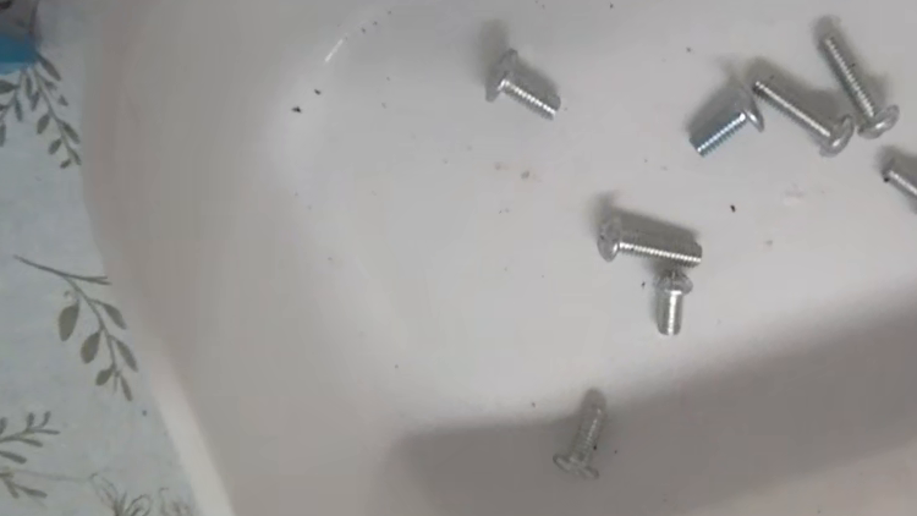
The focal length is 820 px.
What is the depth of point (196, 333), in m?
0.14
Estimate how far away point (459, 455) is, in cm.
20.4
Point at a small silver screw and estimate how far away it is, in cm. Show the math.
Position in the image: (879, 121)
Opposite edges: (815, 32), (886, 130)
Span in the image = √((886 − 815)² + (130 − 32)²) = 121 px
Physical span ≈ 2.6 cm
Depth = focal length × physical span / span in the image = 820 × 2.6 / 121 = 17.6 cm
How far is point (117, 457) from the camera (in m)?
0.21
